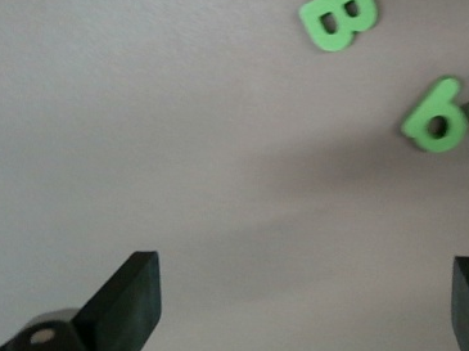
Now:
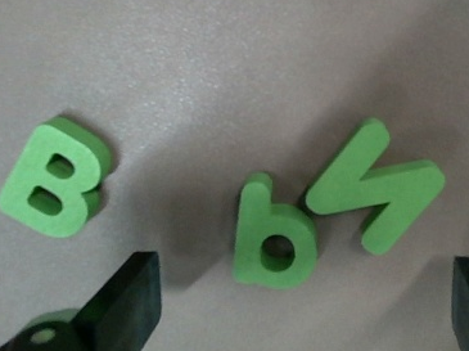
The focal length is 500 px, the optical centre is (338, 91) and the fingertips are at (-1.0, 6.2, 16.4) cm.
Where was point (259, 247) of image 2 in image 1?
[429, 118]
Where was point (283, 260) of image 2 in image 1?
[436, 134]
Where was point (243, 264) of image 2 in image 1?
[414, 122]
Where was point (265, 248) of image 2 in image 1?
[431, 121]
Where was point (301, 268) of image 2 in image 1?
[445, 144]
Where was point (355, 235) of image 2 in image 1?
out of view
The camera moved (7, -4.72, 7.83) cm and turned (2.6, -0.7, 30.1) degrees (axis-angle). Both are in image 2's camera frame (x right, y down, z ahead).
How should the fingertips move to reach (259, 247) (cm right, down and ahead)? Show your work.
Match in image 1: (429, 118)
Lens distortion: small
Corrected for the turn = (429, 118) rotated by (-2.6, 0.7, -30.1) degrees = (442, 89)
Shift in x = 442 - 259 = 183 px
Pixels from centre = 442 - 338 = 104 px
Depth = (focal length * move right - pixels from centre * move ahead) / shift = (500 * 7 - 104 * 7.83) / 183 = (3500 - 814.32) / 183 = 2685.68 / 183 = 14.7 cm
Right of the camera = (x - centre x) * depth / focal length = (259 - 338) * 14.7 / 500 = -2.3 cm
Down from the camera = (y - centre y) * depth / focal length = (247 - 91) * 14.7 / 500 = 4.6 cm
From the fingertips = (right, down, depth) - fingertips = (-2.3, 4.6, 14.7) - (-1.0, 6.2, 16.4) = (-1.3, -1.6, -1.7) cm
If I closed now, would that point be between the fingertips? maybe
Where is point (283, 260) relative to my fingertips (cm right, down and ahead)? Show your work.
Match in image 1: (436, 134)
Lens distortion: small
Corrected for the turn = (436, 134) rotated by (-2.6, 0.7, -30.1) degrees = (457, 99)
Shift in x = 457 - 283 = 174 px
Pixels from centre = 457 - 338 = 119 px
Depth = (focal length * move right - pixels from centre * move ahead) / shift = (500 * 7 - 119 * 7.83) / 174 = (3500 - 931.77) / 174 = 2568.23 / 174 = 14.8 cm
Right of the camera = (x - centre x) * depth / focal length = (283 - 338) * 14.8 / 500 = -1.6 cm
Down from the camera = (y - centre y) * depth / focal length = (260 - 91) * 14.8 / 500 = 5.0 cm
From the fingertips = (right, down, depth) - fingertips = (-1.6, 5.0, 14.8) - (-1.0, 6.2, 16.4) = (-0.6, -1.2, -1.6) cm
If I closed now, would that point be between the fingertips? maybe
